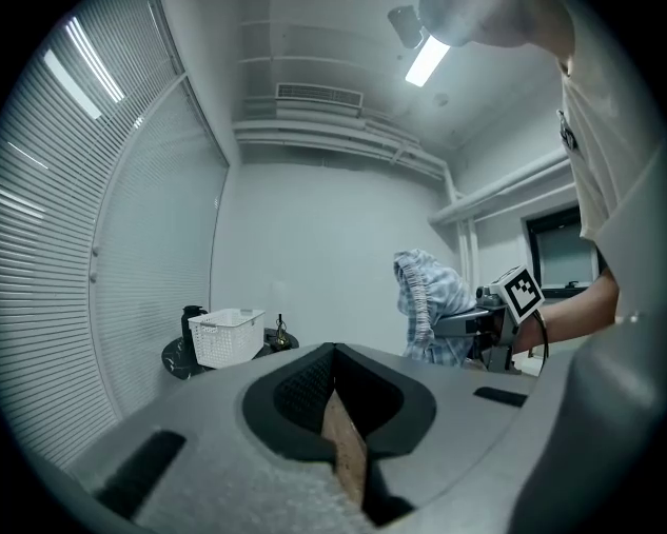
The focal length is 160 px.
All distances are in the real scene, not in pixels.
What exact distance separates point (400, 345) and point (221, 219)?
8.489 ft

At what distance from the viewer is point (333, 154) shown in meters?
1.966

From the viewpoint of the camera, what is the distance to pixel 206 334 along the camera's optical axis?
0.503 metres

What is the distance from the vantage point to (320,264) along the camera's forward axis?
1776 millimetres

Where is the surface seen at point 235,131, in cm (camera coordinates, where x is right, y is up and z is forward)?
(-111.1, 155.0, 129.7)

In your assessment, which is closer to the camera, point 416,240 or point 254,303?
point 254,303

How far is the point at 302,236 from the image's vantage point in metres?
1.768

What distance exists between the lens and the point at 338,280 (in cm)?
179.5

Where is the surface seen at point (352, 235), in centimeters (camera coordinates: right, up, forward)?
(22.9, 38.2, 188.3)

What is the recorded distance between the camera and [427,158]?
1714 millimetres

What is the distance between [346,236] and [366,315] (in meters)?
0.970

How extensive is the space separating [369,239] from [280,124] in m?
1.671

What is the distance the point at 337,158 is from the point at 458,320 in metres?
2.397

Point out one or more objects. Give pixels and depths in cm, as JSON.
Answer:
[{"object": "basket", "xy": [228, 336], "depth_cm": 51.3}, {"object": "cloth", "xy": [427, 302], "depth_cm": 19.9}]

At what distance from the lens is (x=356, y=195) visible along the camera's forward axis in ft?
6.419

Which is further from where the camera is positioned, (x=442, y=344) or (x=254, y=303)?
(x=254, y=303)

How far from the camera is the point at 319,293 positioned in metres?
1.741

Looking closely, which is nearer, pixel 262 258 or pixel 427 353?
pixel 427 353
